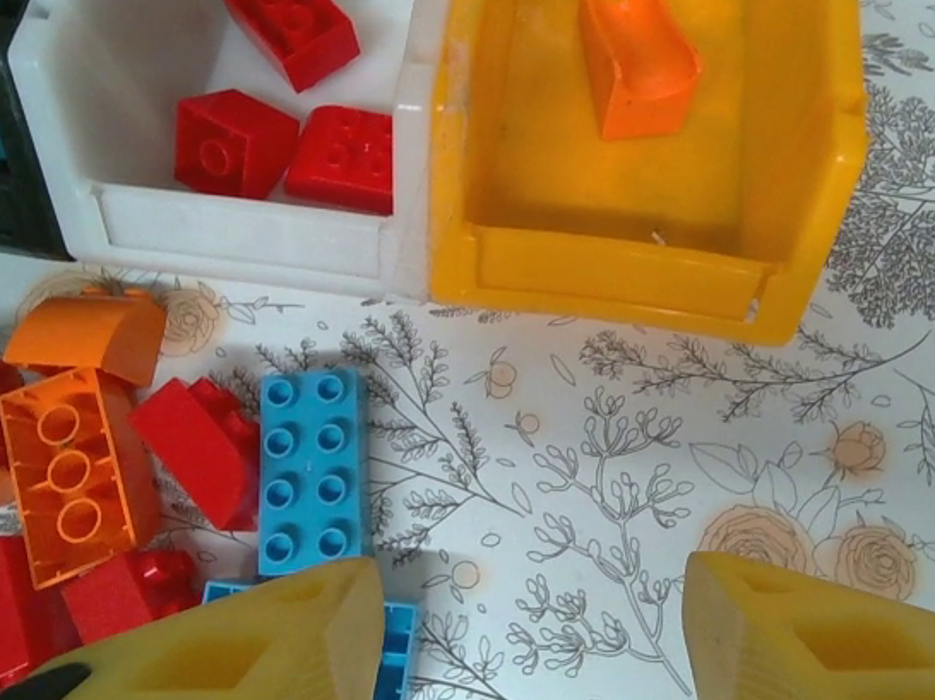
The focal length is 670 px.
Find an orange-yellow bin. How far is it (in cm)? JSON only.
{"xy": [701, 228], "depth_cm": 25.8}
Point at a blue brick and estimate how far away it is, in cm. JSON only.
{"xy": [312, 502], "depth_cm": 20.8}
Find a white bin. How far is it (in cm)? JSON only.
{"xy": [127, 33], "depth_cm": 22.0}
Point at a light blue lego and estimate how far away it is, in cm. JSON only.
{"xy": [401, 615], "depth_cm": 19.8}
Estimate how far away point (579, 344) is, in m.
0.246
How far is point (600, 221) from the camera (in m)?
0.258
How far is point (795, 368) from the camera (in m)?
0.245
